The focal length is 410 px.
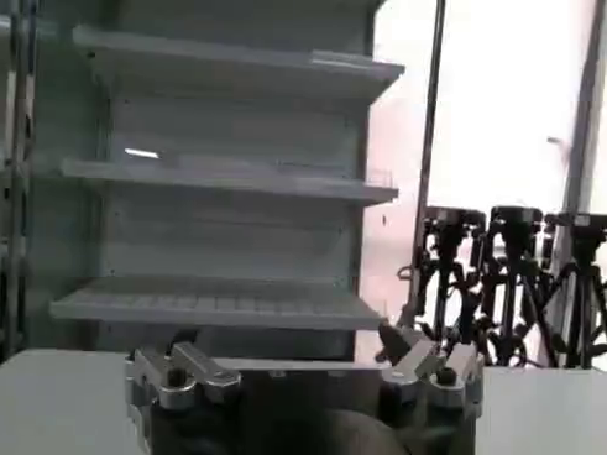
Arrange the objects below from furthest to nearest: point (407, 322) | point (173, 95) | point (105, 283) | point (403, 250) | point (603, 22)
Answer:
1. point (603, 22)
2. point (403, 250)
3. point (173, 95)
4. point (105, 283)
5. point (407, 322)

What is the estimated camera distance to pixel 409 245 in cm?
165.3

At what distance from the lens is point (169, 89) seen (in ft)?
4.607

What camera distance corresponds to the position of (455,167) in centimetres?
182.6

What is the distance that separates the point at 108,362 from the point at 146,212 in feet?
2.945

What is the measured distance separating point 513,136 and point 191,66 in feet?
4.746

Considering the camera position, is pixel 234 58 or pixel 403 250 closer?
pixel 234 58

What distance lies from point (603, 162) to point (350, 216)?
1.274 m

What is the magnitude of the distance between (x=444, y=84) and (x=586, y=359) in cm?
116.7

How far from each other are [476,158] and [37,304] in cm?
174.2

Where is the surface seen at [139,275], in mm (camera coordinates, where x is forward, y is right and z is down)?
(1369, -569, 164)

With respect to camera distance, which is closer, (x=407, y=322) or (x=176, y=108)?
(x=407, y=322)

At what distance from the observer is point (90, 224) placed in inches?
51.18

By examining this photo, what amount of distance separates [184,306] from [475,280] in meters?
0.843

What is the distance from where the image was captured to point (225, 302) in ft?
3.854

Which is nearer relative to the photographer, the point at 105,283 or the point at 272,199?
the point at 105,283

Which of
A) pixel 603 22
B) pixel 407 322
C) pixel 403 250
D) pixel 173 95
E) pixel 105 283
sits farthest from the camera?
pixel 603 22

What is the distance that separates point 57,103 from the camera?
0.999 m

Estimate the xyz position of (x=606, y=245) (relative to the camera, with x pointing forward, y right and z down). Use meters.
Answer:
(1.688, 1.192, 0.071)

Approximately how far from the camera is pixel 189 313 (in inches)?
41.72

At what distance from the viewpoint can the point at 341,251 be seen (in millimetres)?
1507

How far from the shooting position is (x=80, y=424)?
394 millimetres

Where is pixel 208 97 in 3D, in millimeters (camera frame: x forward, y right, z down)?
(1430, -339, -462)
